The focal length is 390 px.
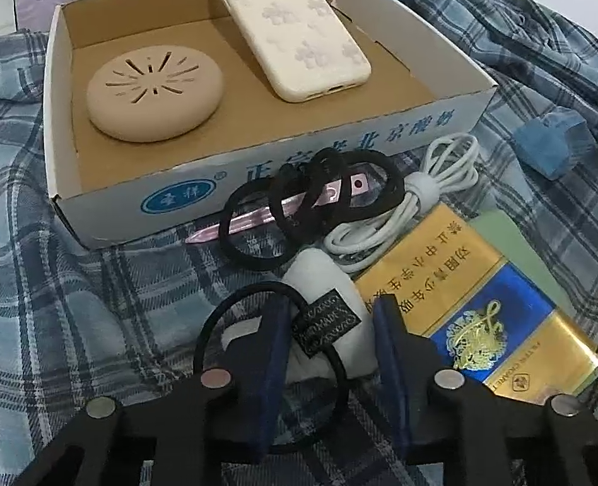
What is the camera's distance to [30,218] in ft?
0.477

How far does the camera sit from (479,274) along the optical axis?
130 mm

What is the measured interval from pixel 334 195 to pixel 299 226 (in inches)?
0.95

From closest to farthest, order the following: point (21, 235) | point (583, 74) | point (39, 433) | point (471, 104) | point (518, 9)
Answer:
point (39, 433) → point (21, 235) → point (471, 104) → point (583, 74) → point (518, 9)

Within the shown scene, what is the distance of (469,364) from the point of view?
0.115m

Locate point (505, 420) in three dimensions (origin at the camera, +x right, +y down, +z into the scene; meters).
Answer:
(0.042, 0.039, 0.068)

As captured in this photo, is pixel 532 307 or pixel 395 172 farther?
pixel 395 172

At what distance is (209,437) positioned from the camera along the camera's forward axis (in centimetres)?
6.7

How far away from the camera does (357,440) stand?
0.407ft

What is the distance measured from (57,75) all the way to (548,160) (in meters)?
0.288

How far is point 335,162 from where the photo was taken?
0.558 feet

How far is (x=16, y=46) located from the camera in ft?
0.649

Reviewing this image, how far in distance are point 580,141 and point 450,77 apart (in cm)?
10.0

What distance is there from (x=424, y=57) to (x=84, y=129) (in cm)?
22.9

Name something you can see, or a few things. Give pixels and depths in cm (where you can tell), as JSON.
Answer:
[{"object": "yellow-and-blue pack", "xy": [477, 303], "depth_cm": 12.5}, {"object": "cream phone case", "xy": [291, 26], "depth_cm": 22.4}, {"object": "coiled white cable", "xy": [427, 190]}, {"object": "white plush hair tie", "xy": [326, 278]}, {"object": "cardboard box", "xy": [269, 165], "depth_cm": 15.7}]

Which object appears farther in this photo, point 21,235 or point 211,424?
point 21,235

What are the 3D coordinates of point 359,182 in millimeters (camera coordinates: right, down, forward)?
(28, -28, 180)

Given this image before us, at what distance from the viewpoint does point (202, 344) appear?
5.28 inches
